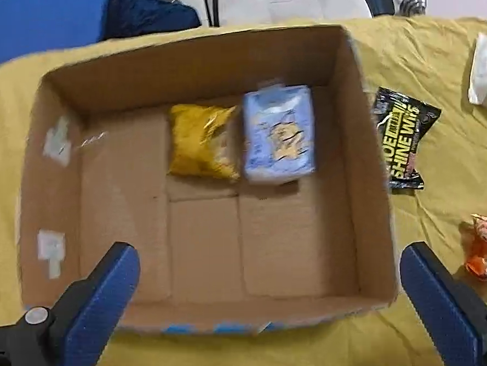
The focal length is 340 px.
<question>To move the view from the light blue pack over to the black packet at (405,139), should the camera pan right or left?</question>
<answer>right</answer>
<question>In a horizontally mirrored copy of this shot, the black packet at (405,139) sits on which side of the light blue pack, left or right?</question>
<answer>left</answer>
